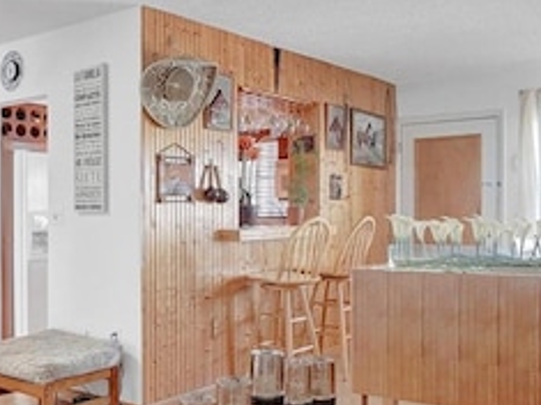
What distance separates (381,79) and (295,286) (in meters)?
2.78

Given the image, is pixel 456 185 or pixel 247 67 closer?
pixel 247 67

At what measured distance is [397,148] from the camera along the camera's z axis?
708cm

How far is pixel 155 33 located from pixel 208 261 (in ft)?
4.99

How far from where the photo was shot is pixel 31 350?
3.93 meters

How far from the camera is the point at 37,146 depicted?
18.1 ft

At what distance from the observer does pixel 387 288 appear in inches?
135

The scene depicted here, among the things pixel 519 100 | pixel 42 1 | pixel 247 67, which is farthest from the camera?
pixel 519 100

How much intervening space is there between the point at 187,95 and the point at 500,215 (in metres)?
3.56

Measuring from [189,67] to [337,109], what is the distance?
2.13 meters

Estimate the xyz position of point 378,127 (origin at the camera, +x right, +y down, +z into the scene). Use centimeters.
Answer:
(101, -71, 674)

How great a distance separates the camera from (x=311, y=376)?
6.92ft

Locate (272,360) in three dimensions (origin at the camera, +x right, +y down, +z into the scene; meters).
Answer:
(0.00, 0.47, 2.09)

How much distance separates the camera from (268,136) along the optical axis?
5.78m

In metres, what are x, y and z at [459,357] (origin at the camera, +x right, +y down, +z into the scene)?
(0.85, 0.71, 3.24)

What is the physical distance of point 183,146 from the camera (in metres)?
4.44

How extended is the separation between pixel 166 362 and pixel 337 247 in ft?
7.43

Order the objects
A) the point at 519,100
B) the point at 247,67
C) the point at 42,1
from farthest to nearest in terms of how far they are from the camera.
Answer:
the point at 519,100 > the point at 247,67 > the point at 42,1

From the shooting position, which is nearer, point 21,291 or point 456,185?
point 21,291

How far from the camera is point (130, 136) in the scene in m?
4.17

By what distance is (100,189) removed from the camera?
14.1ft

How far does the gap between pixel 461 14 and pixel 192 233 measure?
7.30 ft

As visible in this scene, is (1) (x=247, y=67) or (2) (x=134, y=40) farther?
(1) (x=247, y=67)
